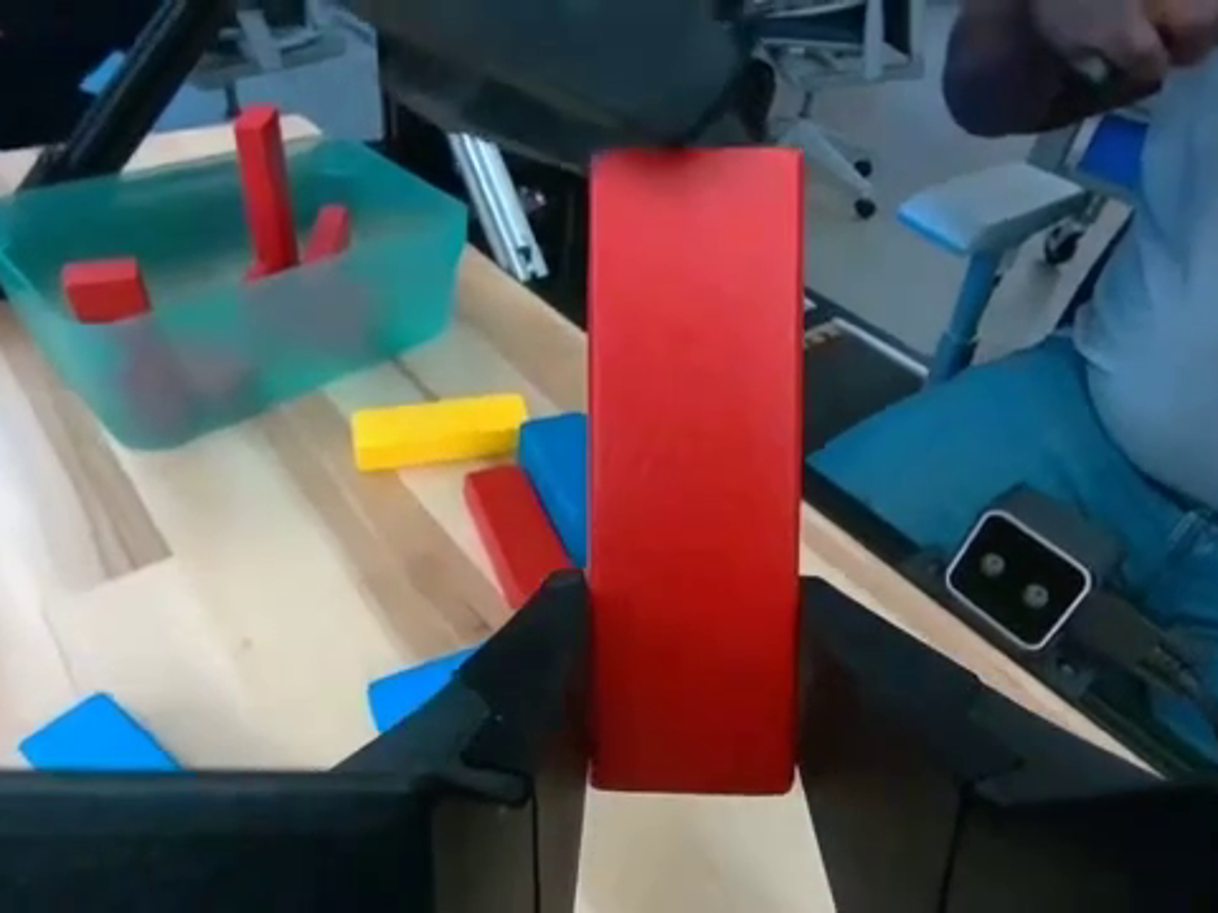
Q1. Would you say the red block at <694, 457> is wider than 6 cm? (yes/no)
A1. no

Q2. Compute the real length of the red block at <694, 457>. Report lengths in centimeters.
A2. 7 cm

